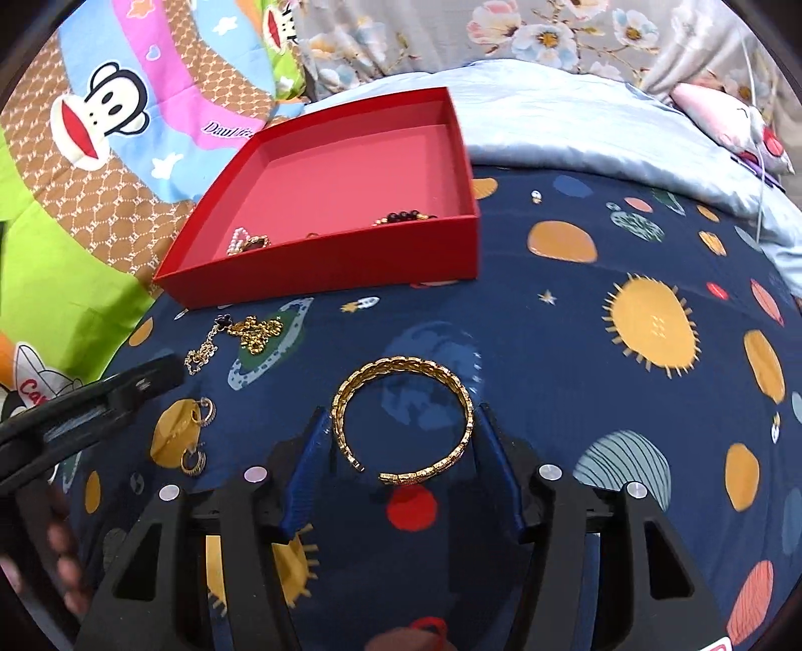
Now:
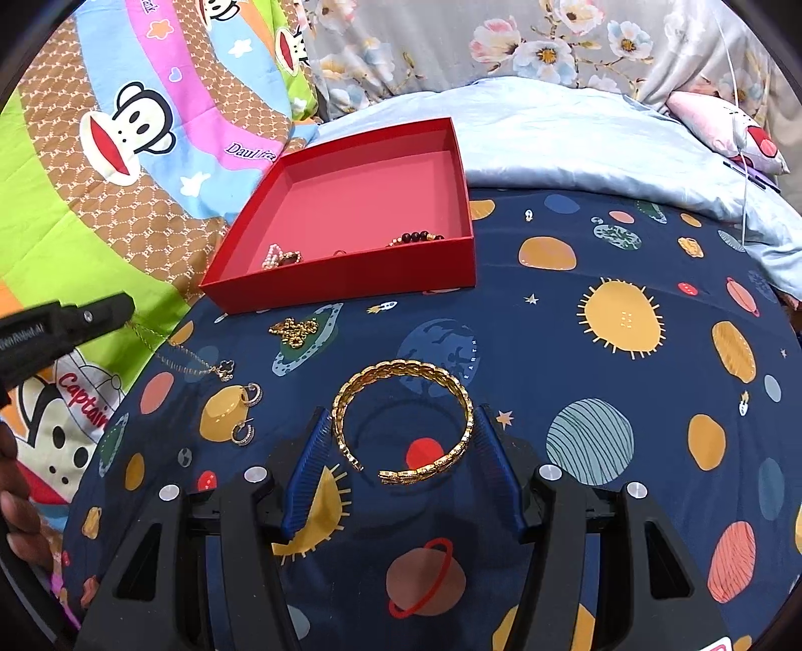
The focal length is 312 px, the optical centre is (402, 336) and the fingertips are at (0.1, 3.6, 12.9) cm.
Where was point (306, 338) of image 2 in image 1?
[268, 342]
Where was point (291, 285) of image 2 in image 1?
[256, 274]
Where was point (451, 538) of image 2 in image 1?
[444, 614]
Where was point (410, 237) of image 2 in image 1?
[397, 217]
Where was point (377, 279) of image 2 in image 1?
[356, 267]
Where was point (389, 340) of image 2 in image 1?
[369, 347]
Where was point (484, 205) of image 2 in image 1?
[485, 184]
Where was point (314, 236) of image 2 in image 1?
[288, 218]
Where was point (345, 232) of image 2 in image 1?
[322, 213]
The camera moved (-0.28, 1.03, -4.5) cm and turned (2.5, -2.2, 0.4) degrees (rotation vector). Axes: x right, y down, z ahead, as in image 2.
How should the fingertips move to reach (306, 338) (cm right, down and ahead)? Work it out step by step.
In image 1: (268, 342)
Lens distortion: too large to triangulate
Estimated depth ~ 22.3 cm
Right of the camera ~ -7.1 cm
Down from the camera ~ 0.1 cm
From the fingertips = (right, down, depth) - fingertips = (-7.1, 0.1, 22.3) - (0.1, 3.6, 12.9) = (-7.2, -3.5, 9.4) cm
Between the fingers? no
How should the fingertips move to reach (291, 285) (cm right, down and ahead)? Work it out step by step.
In image 1: (256, 274)
Lens distortion: too large to triangulate
Estimated depth ~ 22.9 cm
Right of the camera ~ -8.6 cm
Down from the camera ~ -4.0 cm
From the fingertips = (right, down, depth) - fingertips = (-8.6, -4.0, 22.9) - (0.1, 3.6, 12.9) = (-8.7, -7.6, 10.0) cm
Between the fingers? no
